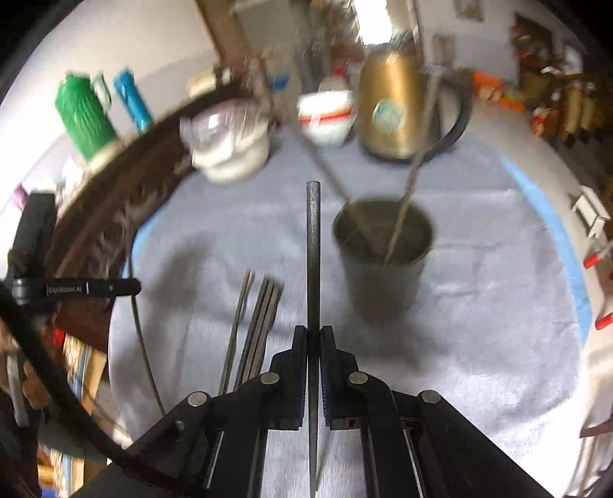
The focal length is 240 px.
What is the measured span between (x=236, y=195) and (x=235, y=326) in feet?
0.88

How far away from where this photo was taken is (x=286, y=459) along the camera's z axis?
0.530 feet

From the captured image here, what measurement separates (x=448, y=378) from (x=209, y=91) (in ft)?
2.79

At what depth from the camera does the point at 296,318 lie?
0.798 feet

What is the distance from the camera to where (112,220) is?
0.37 meters

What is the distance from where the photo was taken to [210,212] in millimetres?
405

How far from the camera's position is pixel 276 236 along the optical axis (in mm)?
323

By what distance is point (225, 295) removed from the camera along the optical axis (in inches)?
11.17

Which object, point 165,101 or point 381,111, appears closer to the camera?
point 381,111

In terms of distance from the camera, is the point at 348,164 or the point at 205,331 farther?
the point at 348,164

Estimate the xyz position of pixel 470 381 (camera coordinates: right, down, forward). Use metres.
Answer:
(0.146, 0.102, 0.160)

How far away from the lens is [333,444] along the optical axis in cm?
16.3

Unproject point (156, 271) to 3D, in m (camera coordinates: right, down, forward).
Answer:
(-0.268, 0.002, 0.348)

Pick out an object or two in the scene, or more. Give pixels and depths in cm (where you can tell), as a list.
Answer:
- stick (313, 253): 10.4 cm
- holder (383, 264)

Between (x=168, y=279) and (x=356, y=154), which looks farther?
(x=356, y=154)

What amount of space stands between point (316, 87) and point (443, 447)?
2990 mm

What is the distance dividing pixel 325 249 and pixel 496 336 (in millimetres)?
223

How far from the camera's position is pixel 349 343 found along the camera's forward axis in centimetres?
21.6
